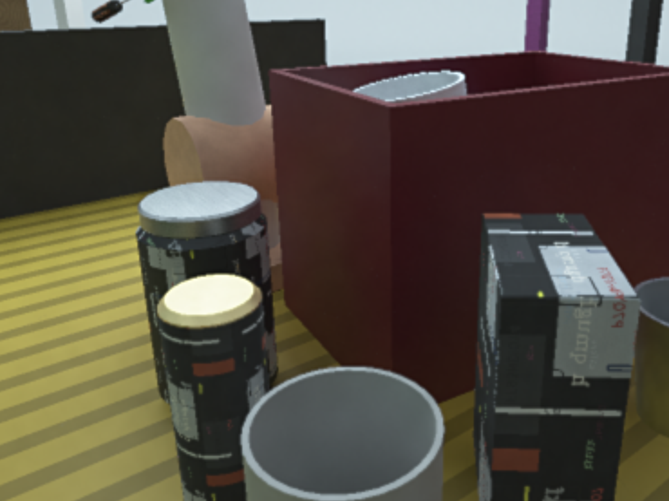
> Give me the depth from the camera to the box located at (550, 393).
285 millimeters
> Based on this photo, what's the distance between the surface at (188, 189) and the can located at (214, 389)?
180 millimeters
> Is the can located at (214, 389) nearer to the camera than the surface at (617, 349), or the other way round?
the surface at (617, 349)
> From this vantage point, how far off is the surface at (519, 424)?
294 millimeters
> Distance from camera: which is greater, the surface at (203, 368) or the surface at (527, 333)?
the surface at (203, 368)
